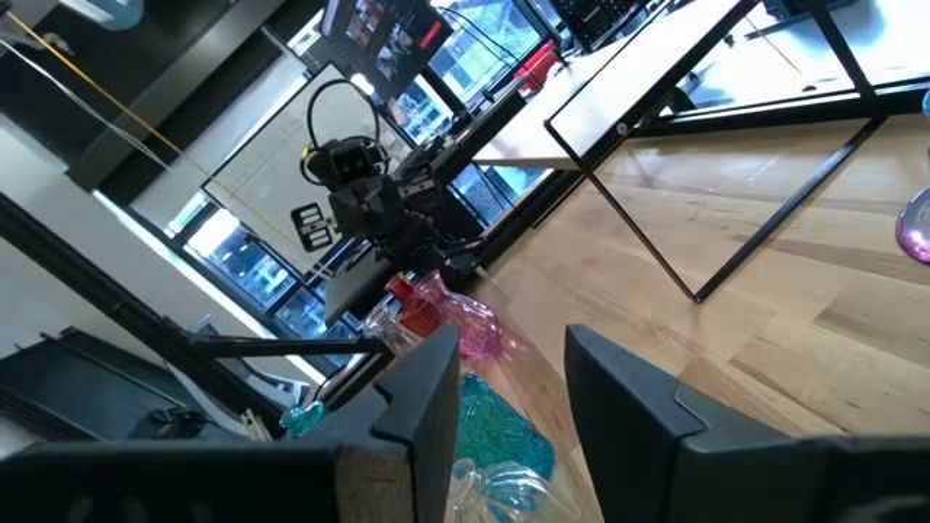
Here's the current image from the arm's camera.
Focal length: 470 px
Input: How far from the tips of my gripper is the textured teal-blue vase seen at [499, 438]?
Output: 237 millimetres
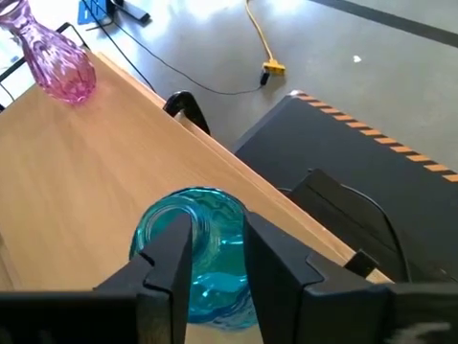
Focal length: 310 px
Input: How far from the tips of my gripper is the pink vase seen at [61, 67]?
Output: 276 millimetres
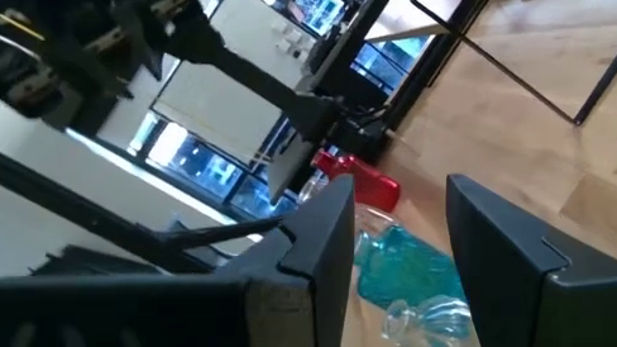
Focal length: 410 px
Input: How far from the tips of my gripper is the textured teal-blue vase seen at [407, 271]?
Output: 232 millimetres
